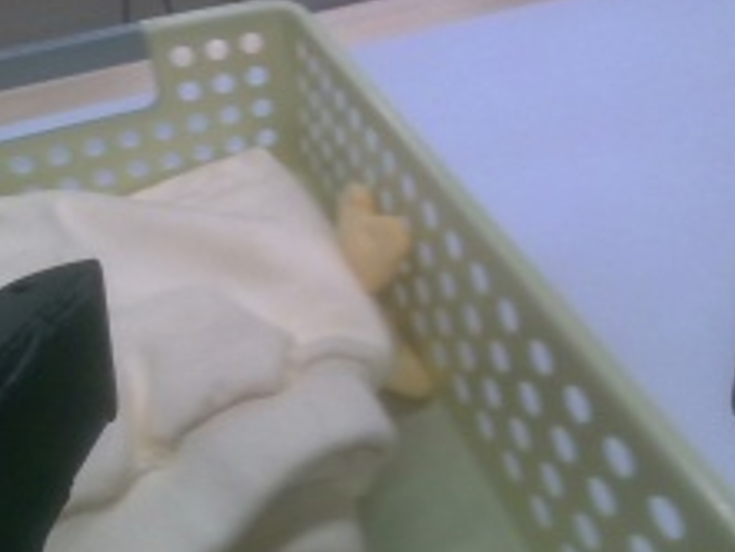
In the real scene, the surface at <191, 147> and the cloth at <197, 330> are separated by 13.8 cm, point to point.
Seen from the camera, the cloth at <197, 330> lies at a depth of 20.7 cm.
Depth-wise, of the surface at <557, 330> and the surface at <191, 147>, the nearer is the surface at <557, 330>.
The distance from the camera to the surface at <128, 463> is 17.0 cm.
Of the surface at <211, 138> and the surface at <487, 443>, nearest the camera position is the surface at <487, 443>.
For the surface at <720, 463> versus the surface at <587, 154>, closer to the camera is the surface at <720, 463>.
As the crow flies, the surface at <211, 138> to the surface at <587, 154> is 18.3 cm.
